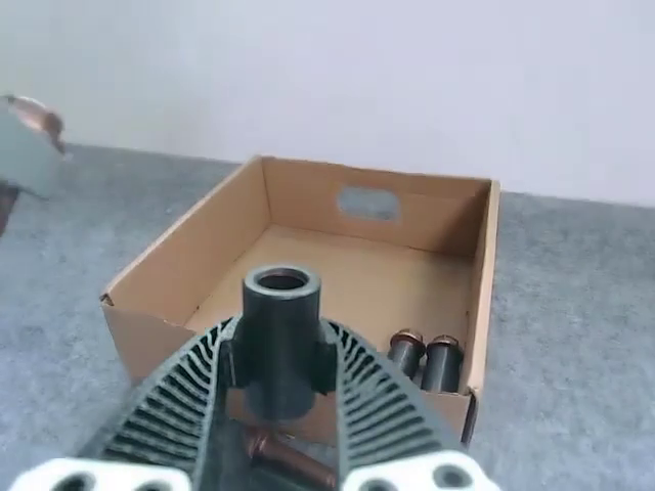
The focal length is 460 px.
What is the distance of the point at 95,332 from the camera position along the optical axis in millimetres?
304

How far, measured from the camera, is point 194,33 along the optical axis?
0.454 metres

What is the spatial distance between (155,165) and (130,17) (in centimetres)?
15.2

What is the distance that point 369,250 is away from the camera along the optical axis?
1.202 ft

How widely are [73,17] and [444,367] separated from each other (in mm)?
514

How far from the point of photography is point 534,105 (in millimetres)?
397

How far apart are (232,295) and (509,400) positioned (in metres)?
0.187

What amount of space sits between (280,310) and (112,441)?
0.040m

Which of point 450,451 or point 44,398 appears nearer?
point 450,451

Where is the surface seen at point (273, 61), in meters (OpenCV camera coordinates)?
(-0.059, -0.177, 0.446)

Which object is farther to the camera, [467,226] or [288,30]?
[288,30]

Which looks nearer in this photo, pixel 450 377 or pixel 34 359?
pixel 450 377

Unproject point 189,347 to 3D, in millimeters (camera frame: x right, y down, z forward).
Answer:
(-34, 24, 107)

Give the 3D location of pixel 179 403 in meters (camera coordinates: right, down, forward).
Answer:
(-0.031, 0.031, 0.091)

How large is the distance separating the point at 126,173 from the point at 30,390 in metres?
0.302

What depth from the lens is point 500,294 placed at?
320 mm

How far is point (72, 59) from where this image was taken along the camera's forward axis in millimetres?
517

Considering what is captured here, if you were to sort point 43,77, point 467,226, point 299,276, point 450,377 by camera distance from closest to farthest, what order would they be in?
point 299,276 → point 450,377 → point 467,226 → point 43,77

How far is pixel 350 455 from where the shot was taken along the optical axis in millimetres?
81

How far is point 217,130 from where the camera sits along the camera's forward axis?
1.667ft

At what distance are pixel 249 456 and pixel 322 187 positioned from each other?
8.19 inches

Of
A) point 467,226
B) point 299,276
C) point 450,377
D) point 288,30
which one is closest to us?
point 299,276

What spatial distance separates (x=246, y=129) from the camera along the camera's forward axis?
19.52 inches
